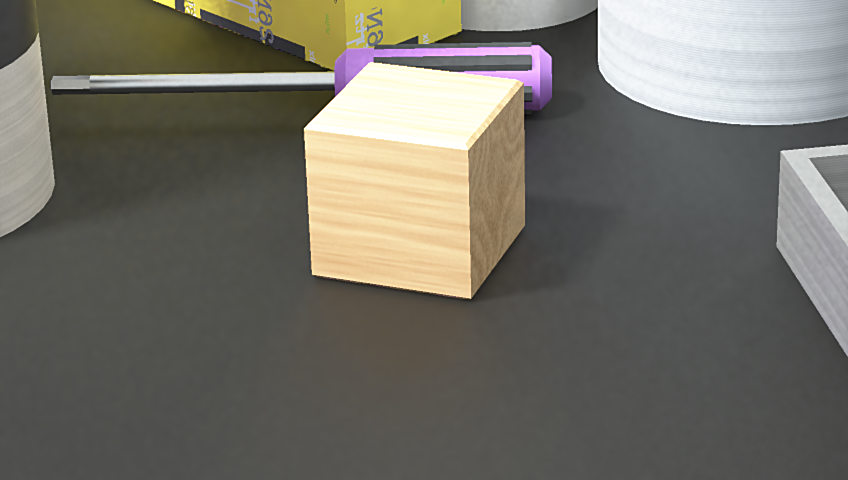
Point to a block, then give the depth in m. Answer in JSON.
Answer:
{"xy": [416, 179], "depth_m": 0.520}

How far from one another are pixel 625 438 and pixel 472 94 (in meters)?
0.097

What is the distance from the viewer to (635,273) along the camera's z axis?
0.539 meters

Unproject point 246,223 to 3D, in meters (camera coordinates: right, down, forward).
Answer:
(-0.041, -0.004, 0.566)

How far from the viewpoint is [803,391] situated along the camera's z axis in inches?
19.33

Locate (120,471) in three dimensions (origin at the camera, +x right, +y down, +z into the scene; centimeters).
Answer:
(-5.9, 4.5, 47.1)

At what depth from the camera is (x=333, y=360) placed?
508 millimetres

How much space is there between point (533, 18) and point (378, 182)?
0.158m

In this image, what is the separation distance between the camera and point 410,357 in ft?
1.666

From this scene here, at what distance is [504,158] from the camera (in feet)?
1.763

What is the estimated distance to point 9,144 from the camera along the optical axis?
0.558 m

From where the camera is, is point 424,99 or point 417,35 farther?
point 417,35

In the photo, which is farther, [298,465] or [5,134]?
[5,134]

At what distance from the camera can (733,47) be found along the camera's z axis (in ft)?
1.968

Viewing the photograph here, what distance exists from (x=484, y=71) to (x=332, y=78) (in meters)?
0.039

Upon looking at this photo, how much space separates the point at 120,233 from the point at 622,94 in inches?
5.60

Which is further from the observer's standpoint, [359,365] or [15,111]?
[15,111]

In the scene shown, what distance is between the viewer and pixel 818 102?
606mm
